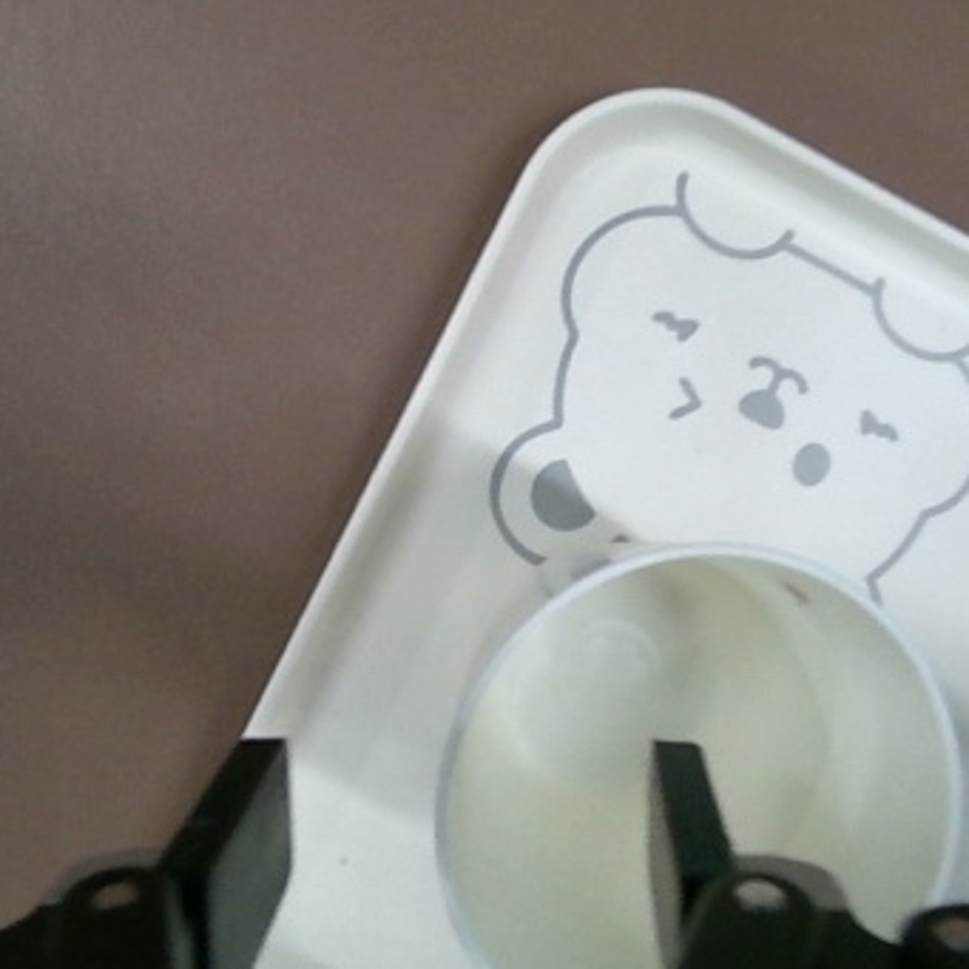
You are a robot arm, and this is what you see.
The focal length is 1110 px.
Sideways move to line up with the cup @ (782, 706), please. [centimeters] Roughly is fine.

It's 6 cm to the right.

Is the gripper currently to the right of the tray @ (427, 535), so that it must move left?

Yes

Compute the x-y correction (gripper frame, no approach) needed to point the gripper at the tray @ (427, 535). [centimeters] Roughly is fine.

Move the gripper 1 cm to the left and 3 cm up.

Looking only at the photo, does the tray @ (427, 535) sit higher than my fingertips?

Yes.

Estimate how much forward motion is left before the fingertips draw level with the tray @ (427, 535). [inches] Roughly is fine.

3 in along the approach axis.

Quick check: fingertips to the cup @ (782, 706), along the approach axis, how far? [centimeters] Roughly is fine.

That'd be 6 cm.

